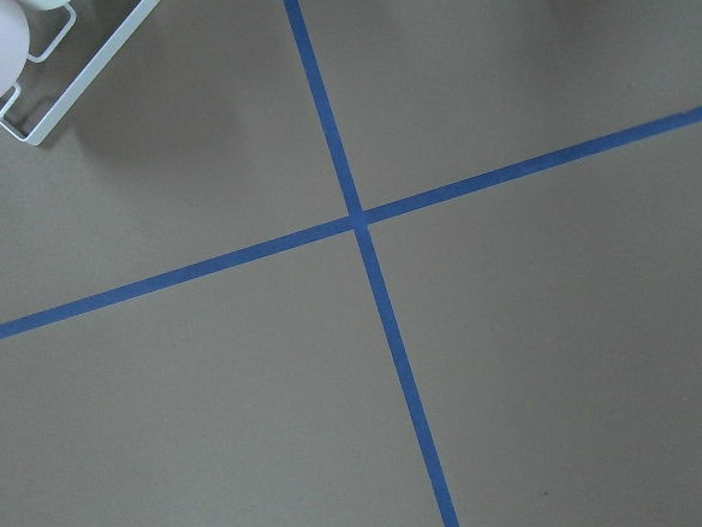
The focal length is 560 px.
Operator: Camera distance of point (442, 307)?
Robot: Its depth is about 15.0 in.
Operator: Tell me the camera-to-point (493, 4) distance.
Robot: I'd estimate 15.1 in.
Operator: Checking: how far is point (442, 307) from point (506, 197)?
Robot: My estimate is 3.4 in.
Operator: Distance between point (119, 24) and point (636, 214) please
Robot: The distance is about 14.9 in.
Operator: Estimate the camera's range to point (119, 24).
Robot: Close to 15.5 in.
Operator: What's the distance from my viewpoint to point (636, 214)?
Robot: It's 14.7 in away.
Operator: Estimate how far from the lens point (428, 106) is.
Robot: Maybe 15.1 in.
